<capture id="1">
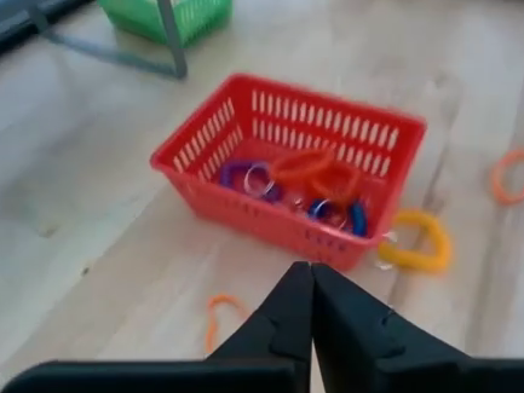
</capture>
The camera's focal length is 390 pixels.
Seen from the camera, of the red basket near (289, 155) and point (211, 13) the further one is point (211, 13).
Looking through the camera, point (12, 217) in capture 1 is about 301mm away.
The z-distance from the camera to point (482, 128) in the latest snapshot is 331mm.
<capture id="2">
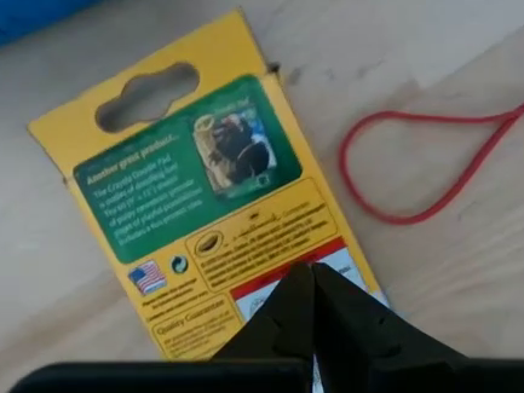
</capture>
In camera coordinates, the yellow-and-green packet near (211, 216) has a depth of 114mm.
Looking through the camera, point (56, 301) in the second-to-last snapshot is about 253mm away.
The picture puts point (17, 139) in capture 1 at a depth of 362mm.
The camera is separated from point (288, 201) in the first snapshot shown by 283mm.
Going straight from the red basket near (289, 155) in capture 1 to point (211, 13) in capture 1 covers 245mm.
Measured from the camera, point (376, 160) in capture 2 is 119mm away.
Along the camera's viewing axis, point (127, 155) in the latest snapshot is 113mm out.
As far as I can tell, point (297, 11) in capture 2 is 116mm from the camera.
